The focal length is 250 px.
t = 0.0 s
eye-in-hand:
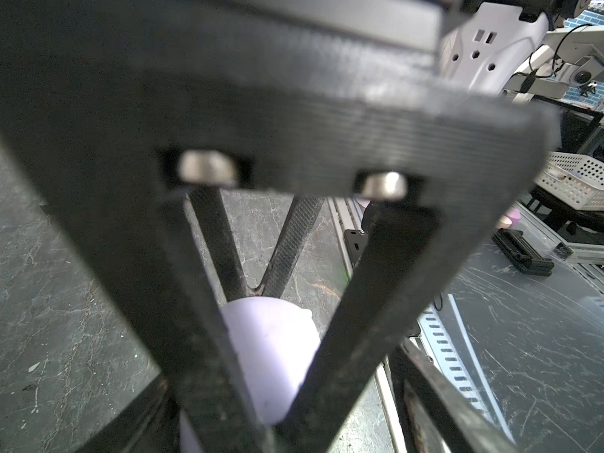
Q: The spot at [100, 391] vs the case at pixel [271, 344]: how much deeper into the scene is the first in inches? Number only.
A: 6.9
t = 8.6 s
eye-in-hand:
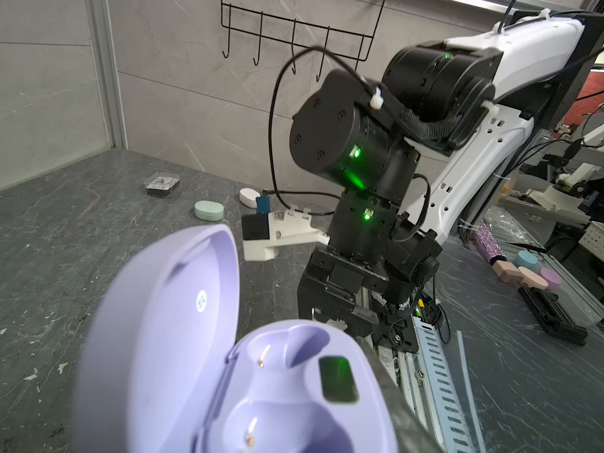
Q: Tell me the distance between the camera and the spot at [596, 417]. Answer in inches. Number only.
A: 15.1
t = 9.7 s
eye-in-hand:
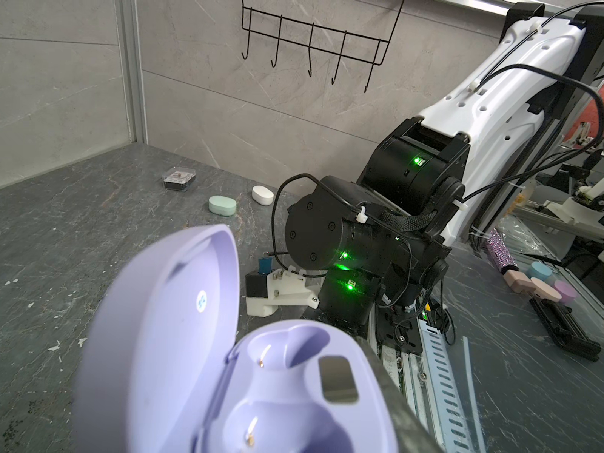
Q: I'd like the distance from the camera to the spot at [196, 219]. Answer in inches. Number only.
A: 20.8
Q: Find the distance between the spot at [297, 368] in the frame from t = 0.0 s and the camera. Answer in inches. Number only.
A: 2.9
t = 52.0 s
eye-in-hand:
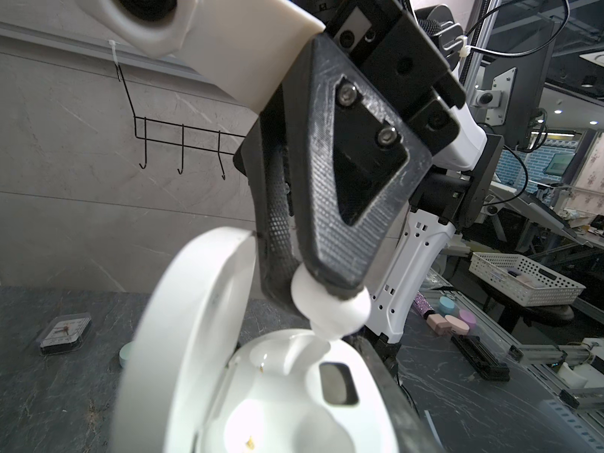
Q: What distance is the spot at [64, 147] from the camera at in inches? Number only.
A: 20.4
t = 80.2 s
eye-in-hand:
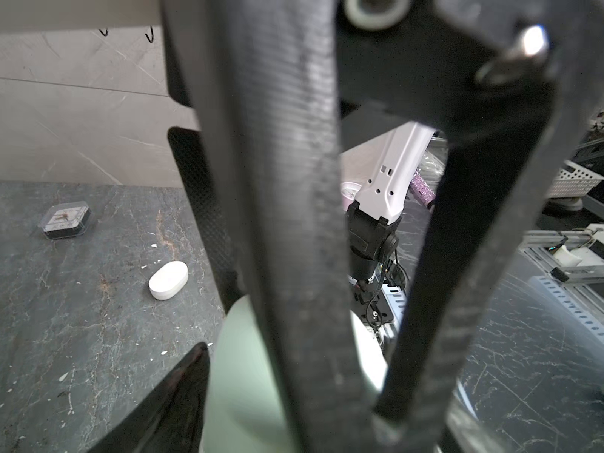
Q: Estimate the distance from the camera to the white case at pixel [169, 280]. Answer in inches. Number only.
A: 15.4
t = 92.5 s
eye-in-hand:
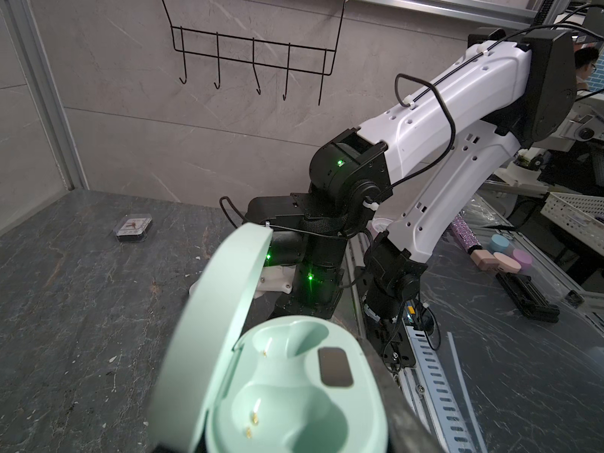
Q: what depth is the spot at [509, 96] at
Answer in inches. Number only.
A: 10.7
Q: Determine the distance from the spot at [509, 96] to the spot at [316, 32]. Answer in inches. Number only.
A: 15.5
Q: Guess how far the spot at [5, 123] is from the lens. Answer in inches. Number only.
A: 20.0
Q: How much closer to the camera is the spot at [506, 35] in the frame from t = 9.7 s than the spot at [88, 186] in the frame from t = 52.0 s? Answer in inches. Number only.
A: 11.1
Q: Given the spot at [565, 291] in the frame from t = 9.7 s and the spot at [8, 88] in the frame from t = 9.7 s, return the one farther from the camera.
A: spot at [565, 291] in the frame from t = 9.7 s
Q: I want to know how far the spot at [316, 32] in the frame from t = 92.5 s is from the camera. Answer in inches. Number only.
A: 20.0
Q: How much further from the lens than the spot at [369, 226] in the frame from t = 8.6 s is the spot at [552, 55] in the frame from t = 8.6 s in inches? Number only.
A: 1.9
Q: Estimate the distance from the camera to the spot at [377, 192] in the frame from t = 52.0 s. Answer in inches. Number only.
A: 3.3
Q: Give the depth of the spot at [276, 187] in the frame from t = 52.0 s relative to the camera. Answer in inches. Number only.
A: 3.5
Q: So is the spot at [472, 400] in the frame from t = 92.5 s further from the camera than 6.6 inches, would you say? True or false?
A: True.
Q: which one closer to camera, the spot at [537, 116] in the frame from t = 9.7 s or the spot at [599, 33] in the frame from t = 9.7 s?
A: spot at [599, 33] in the frame from t = 9.7 s
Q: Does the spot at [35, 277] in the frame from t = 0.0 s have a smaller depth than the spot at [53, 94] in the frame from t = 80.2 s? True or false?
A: True.
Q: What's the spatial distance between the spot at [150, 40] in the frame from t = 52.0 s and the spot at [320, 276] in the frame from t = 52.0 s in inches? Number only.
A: 3.9
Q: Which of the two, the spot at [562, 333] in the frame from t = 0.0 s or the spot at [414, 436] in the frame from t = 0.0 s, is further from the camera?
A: spot at [562, 333] in the frame from t = 0.0 s
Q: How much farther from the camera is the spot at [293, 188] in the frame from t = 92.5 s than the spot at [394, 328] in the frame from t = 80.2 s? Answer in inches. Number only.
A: 11.4
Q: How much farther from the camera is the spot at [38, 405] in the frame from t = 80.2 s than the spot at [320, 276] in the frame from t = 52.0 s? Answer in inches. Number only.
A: 8.7
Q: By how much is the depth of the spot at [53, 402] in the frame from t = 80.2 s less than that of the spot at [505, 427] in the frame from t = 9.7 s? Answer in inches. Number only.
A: 2.4
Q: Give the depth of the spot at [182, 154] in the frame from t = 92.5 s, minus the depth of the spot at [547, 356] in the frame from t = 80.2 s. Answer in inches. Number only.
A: 9.1
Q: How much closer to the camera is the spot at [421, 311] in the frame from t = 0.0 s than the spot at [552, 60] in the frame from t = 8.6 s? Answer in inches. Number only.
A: 9.1
